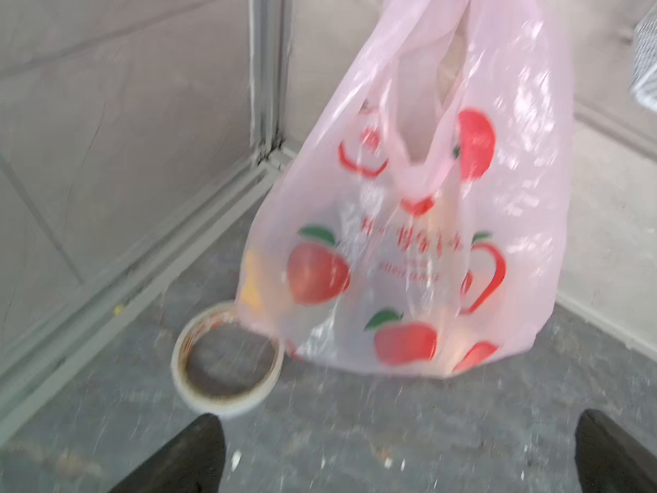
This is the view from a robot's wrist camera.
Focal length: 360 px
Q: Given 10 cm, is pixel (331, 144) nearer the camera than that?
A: no
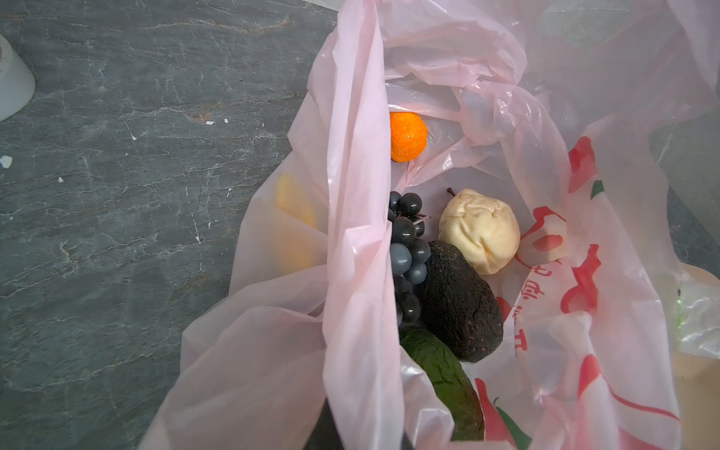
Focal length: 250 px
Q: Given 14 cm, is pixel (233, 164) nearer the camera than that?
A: no
